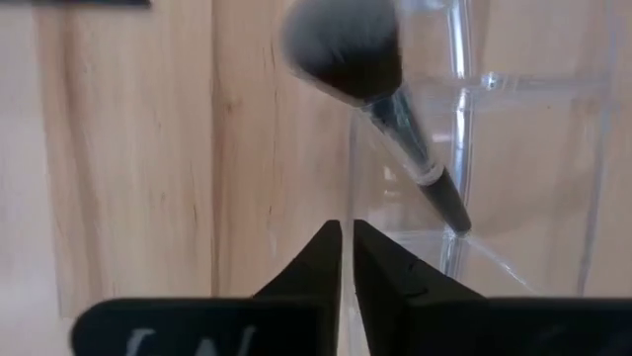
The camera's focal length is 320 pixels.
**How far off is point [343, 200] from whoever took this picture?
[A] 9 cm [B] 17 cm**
B

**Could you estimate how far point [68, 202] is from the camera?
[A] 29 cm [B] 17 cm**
B

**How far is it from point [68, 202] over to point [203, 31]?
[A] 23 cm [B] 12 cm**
B

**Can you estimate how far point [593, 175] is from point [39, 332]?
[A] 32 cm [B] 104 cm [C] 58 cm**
A

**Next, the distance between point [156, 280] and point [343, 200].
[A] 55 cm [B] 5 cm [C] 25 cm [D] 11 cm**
D

